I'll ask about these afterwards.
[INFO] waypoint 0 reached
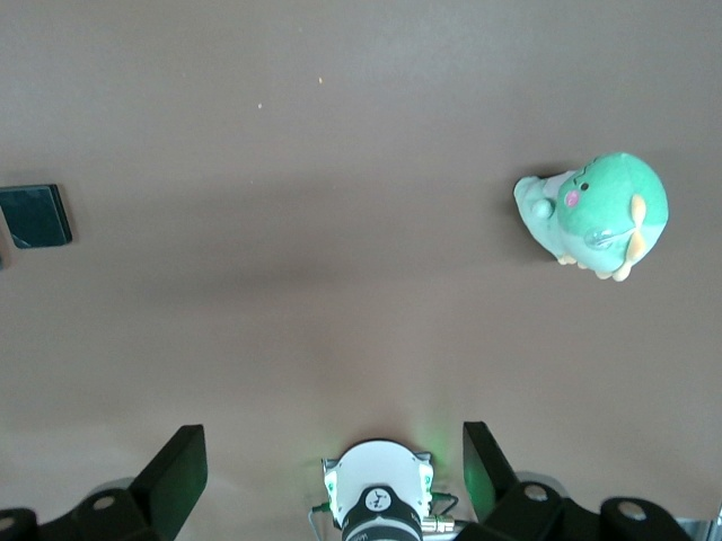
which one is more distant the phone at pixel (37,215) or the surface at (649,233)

The phone at pixel (37,215)

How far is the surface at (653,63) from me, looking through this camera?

52.9 cm

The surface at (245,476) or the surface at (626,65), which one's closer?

The surface at (626,65)

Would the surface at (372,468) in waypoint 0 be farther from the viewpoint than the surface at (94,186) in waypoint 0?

Yes

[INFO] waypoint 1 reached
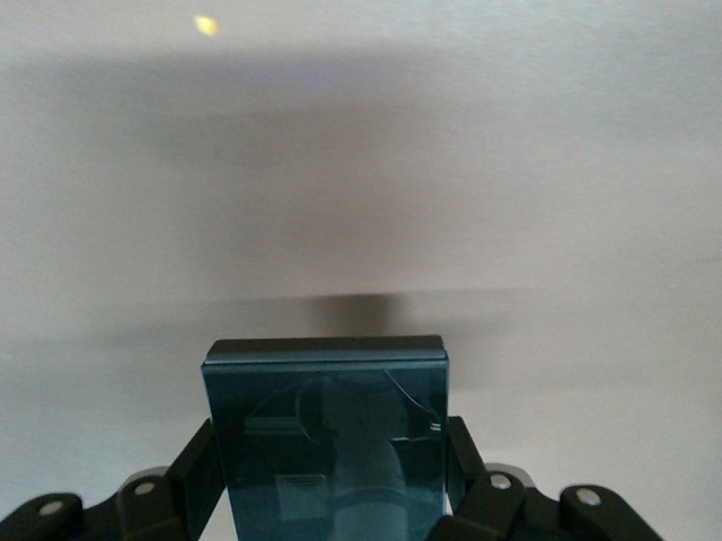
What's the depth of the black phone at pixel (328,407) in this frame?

12.7 cm

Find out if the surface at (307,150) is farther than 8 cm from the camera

Yes

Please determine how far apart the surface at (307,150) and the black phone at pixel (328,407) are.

8.0 cm

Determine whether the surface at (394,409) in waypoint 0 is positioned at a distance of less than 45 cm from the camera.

No

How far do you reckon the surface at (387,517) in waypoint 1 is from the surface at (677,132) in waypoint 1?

15.2 cm

